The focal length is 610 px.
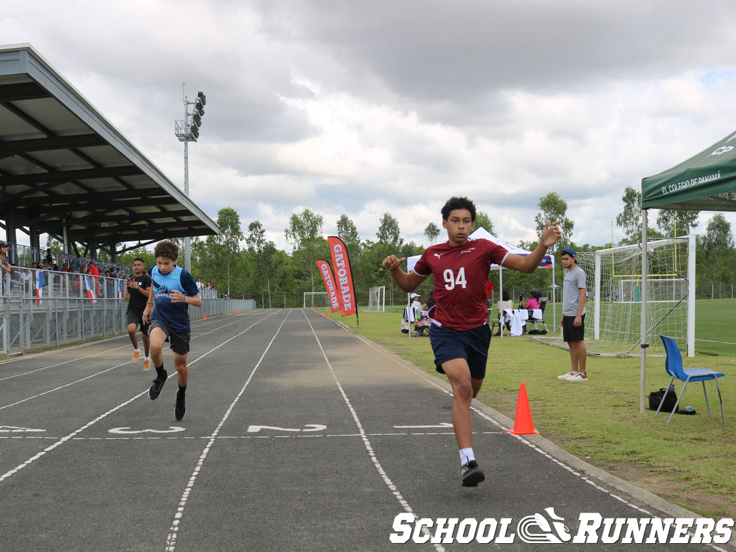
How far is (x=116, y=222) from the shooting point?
125ft

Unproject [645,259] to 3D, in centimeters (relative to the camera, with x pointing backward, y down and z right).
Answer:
(-683, -19, 312)

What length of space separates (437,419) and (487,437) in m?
1.00

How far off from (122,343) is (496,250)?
17.2m

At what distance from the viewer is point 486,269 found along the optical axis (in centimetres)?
457

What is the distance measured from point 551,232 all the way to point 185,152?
146 feet

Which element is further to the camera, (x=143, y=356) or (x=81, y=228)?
(x=81, y=228)

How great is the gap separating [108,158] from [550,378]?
66.1 feet

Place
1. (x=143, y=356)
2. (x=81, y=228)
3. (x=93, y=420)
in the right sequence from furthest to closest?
1. (x=81, y=228)
2. (x=143, y=356)
3. (x=93, y=420)

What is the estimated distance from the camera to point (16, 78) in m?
15.2

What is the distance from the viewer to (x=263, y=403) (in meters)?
8.18

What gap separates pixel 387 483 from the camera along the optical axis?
4582 mm

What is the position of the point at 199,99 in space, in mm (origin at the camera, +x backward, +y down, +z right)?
(-46695, -13607, -12949)

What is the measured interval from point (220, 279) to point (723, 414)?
250ft

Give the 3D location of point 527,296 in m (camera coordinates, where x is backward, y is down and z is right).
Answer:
(-66.55, 2.28, 17.50)

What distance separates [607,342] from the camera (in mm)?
17356

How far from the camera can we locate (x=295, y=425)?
6746 mm

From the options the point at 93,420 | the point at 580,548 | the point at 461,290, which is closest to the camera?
the point at 580,548

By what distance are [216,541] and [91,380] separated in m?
8.07

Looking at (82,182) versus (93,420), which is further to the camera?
(82,182)

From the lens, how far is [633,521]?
3.78 metres

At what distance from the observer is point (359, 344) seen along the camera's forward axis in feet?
60.6

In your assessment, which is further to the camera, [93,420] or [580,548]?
[93,420]
